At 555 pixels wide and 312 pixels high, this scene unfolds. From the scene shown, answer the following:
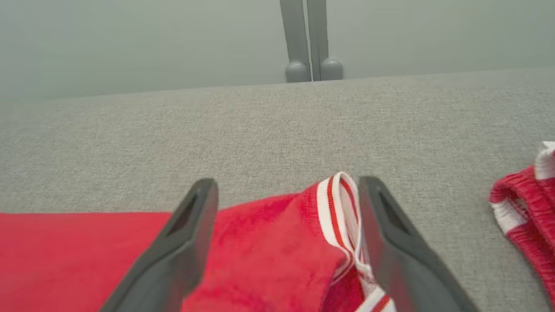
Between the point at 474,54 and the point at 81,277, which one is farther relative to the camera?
the point at 474,54

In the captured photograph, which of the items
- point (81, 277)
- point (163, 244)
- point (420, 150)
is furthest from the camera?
point (420, 150)

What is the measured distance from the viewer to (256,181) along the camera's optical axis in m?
0.262

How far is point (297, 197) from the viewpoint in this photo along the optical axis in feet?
0.722

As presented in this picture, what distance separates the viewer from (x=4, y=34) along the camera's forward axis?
0.693m

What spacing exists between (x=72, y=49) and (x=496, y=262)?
77.9cm

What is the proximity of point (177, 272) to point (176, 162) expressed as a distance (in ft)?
0.735

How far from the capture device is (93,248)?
0.663 ft

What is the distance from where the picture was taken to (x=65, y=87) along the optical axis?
76.5 centimetres

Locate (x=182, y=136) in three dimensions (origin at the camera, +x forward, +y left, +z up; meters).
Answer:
(0.320, 0.085, 0.017)

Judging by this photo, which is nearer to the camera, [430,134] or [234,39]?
[430,134]

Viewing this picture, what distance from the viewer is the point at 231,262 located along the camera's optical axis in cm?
18.0

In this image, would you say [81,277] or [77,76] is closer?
[81,277]

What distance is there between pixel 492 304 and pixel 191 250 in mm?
168

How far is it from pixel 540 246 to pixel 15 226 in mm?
315

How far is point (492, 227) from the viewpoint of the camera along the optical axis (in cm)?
20.7

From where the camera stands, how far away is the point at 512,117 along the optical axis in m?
0.280

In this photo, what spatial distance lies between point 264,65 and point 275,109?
1.179 feet

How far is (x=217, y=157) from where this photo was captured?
0.290 meters

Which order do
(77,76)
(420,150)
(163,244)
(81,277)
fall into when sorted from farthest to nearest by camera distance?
(77,76), (420,150), (81,277), (163,244)

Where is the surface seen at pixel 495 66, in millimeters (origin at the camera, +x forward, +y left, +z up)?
(614, -379, 155)

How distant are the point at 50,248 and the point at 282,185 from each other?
15.0cm

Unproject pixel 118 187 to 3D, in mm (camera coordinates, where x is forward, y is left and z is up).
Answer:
(278, 125, -25)
